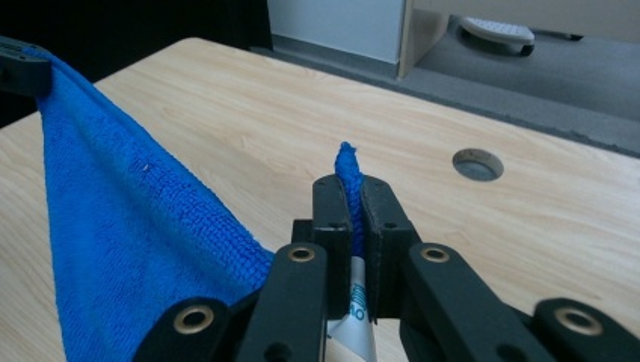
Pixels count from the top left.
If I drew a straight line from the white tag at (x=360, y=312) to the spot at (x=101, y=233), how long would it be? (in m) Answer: 0.134m
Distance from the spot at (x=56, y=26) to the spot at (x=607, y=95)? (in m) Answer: 2.122m
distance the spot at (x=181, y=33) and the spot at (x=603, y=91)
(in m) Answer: 1.872m
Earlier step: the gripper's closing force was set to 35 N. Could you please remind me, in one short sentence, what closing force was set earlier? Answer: The closing force was set to 35 N.
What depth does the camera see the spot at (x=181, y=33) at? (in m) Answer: 1.524m
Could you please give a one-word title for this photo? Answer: Gripping
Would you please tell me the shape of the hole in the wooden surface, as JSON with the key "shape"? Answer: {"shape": "round"}
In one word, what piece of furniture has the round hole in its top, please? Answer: Table
